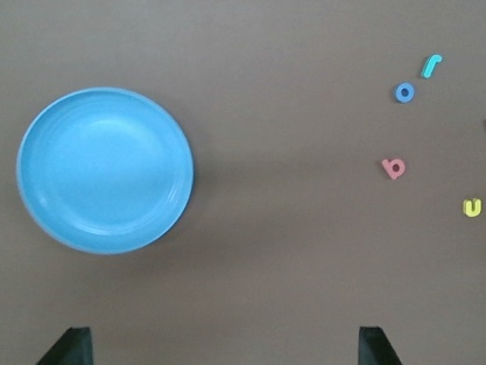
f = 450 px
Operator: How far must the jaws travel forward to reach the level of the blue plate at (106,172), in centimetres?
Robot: Approximately 38.3cm
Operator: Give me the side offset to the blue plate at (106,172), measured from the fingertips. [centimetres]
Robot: Left 17.0cm
